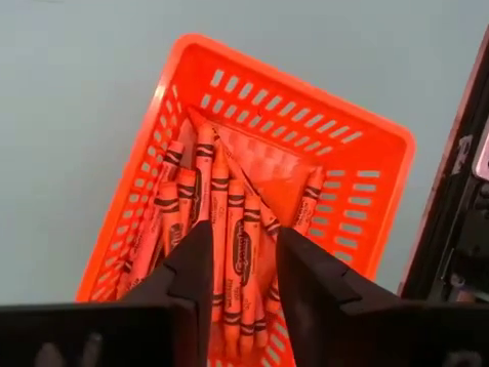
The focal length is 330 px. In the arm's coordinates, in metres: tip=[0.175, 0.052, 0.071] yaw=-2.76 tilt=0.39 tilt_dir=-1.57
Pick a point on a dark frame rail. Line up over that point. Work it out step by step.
Dark frame rail: at (458, 203)
Where the gripper would land: (219, 219)
Error right in the picture ≈ 0.145 m
Error up in the picture ≈ 0.007 m
Picture right, in the arm's axes = (cos(yaw), sin(yaw)) = (cos(-2.76), sin(-2.76)) = (-0.928, -0.372)
Picture up, in the arm's axes = (-sin(yaw), cos(yaw)) = (0.372, -0.928)
Move = error right × picture right + error up × picture up = 0.145 × (-0.928, -0.372) + 0.007 × (0.372, -0.928) = (-0.132, -0.060) m
Target = tip + move = (0.175, 0.052) + (-0.132, -0.060) = (0.043, -0.008) m
Length of the move = √((-0.132)² + (-0.060)²) = 0.145 m
Lined up before moving (within 0.02 m)? 0.145 ≥ 0.02, so no
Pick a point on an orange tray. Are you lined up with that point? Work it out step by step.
Orange tray: at (366, 152)
Where the gripper would land: (219, 219)
Error right in the picture ≈ 0.071 m
Error up in the picture ≈ 0.034 m
Picture right, in the arm's axes = (cos(yaw), sin(yaw)) = (cos(-2.76), sin(-2.76)) = (-0.928, -0.372)
Picture up, in the arm's axes = (-sin(yaw), cos(yaw)) = (0.372, -0.928)
Move = error right × picture right + error up × picture up = 0.071 × (-0.928, -0.372) + 0.034 × (0.372, -0.928) = (-0.053, -0.058) m
Target = tip + move = (0.175, 0.052) + (-0.053, -0.058) = (0.122, -0.006) m
Length of the move = √((-0.053)² + (-0.058)²) = 0.079 m
Lined up (within 0.02 m)? 0.079 ≥ 0.02, so no
